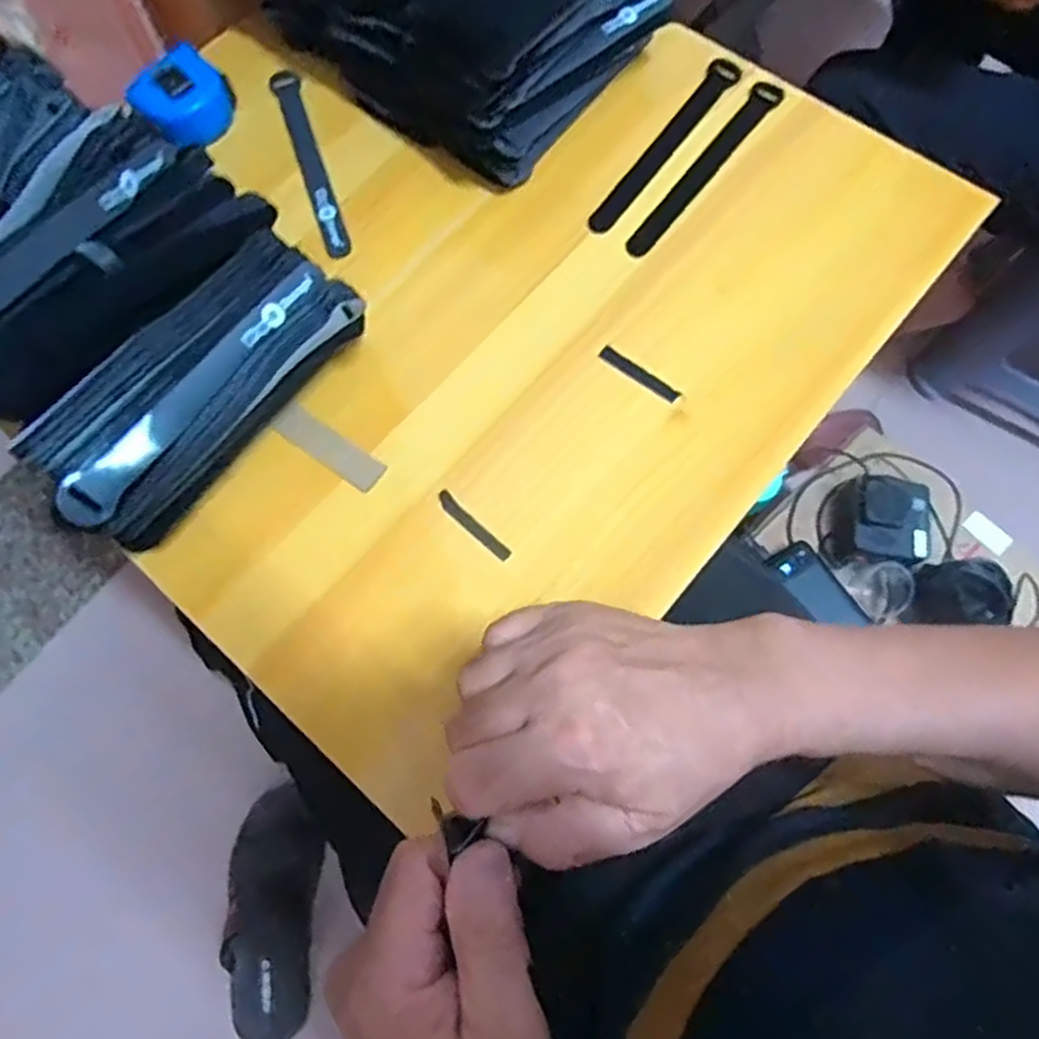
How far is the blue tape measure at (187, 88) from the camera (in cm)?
56.7
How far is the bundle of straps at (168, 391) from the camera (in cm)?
43.6
